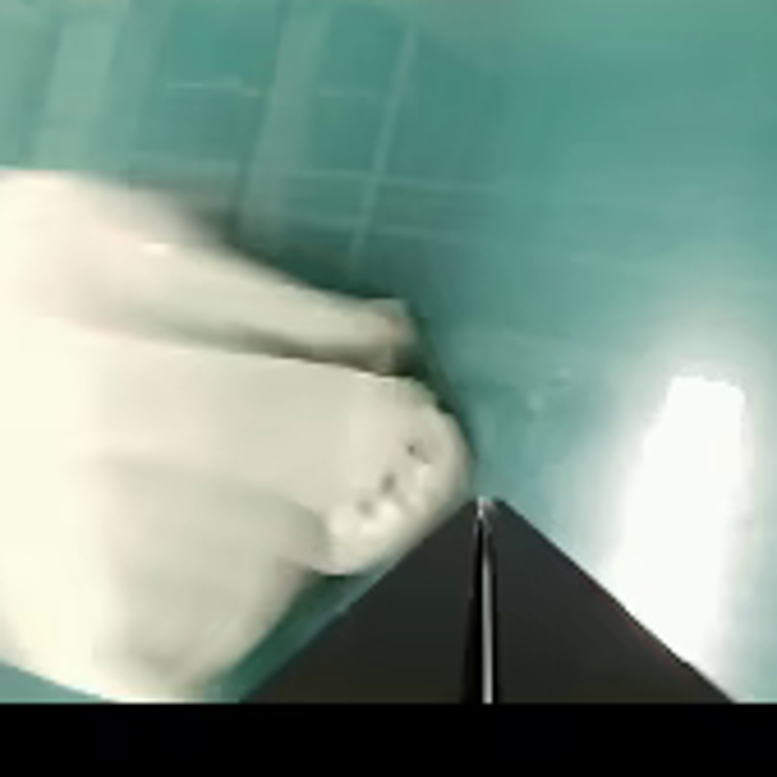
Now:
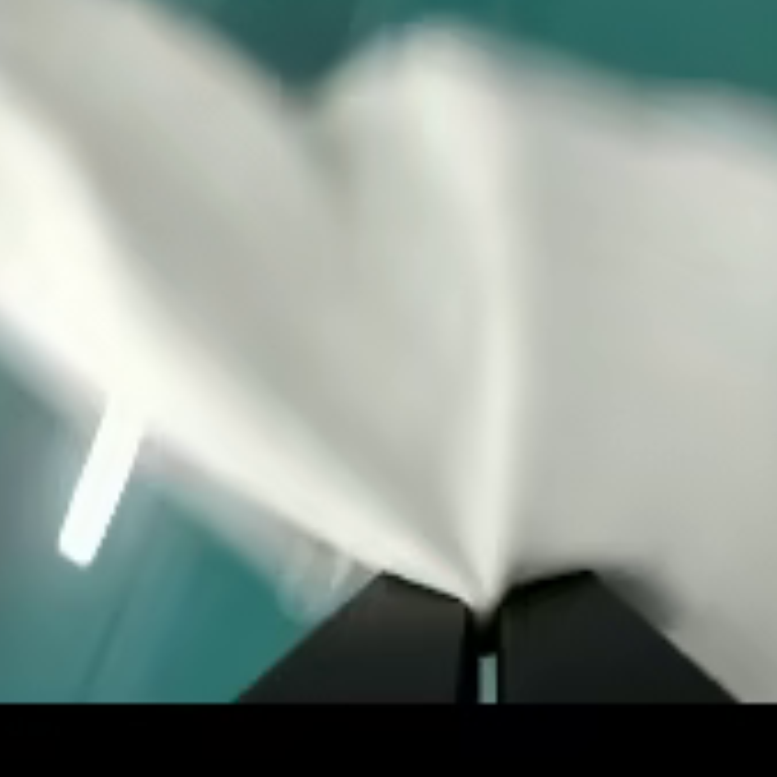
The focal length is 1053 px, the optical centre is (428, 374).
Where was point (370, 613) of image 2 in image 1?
on the gripper
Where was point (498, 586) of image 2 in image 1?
moved
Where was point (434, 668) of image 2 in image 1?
on the gripper
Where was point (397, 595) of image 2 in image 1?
on the gripper
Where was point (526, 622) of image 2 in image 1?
on the gripper
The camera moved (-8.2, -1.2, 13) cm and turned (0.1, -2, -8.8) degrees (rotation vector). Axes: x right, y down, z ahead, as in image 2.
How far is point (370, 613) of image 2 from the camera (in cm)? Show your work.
In image 1: it moves with the camera, so can't triangulate
Depth ≈ 12.2 cm
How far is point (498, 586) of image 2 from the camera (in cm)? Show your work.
In image 1: it moved, so can't triangulate
Depth ≈ 14.2 cm
